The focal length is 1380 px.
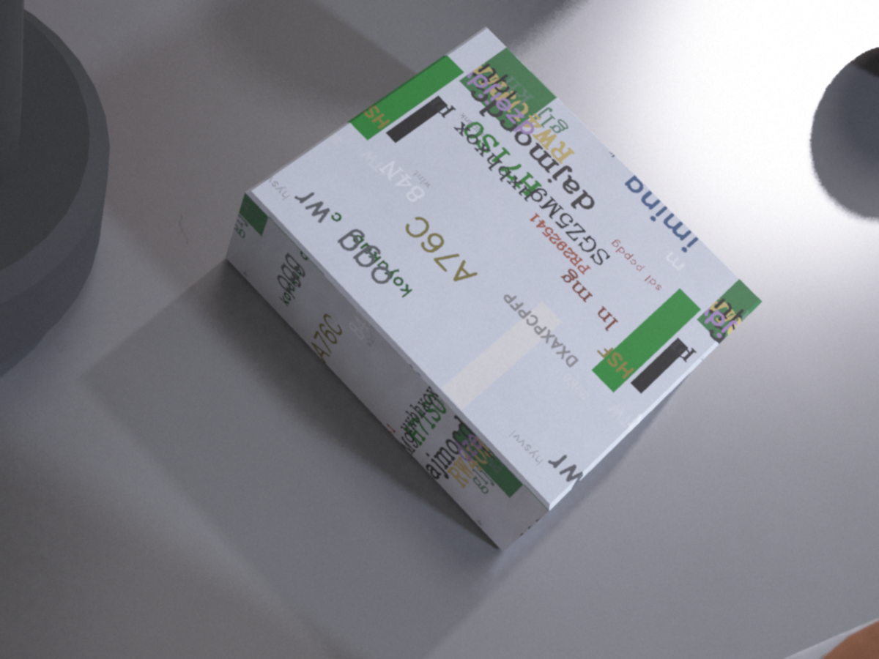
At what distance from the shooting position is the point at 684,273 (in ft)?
0.973

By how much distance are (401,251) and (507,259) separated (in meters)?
0.023

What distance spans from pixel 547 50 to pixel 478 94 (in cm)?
5.7

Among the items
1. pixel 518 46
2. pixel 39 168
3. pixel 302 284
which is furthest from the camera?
pixel 518 46

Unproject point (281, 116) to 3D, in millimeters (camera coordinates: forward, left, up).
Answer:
(320, 37, 49)

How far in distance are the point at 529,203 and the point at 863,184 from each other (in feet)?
0.379

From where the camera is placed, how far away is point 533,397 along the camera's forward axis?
0.273 meters

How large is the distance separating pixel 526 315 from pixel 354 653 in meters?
0.076

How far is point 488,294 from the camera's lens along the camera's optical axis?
28.1 centimetres

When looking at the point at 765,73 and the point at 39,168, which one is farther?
the point at 765,73

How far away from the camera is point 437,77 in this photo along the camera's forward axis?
30.0 cm

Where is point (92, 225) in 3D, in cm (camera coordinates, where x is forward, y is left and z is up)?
(26.4, 6.6, 2.0)

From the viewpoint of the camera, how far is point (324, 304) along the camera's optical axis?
0.918 feet

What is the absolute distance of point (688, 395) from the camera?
1.046ft

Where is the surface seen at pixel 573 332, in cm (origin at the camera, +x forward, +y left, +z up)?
(28.2, -2.7, -0.1)

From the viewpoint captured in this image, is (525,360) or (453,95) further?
(453,95)

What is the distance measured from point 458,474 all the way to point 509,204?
58mm

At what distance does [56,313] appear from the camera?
0.899 ft

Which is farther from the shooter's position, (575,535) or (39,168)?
(575,535)

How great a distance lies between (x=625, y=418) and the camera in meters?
0.277

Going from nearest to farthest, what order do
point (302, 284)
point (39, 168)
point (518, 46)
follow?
1. point (39, 168)
2. point (302, 284)
3. point (518, 46)

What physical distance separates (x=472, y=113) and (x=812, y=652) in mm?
187

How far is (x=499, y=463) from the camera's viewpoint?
267 millimetres
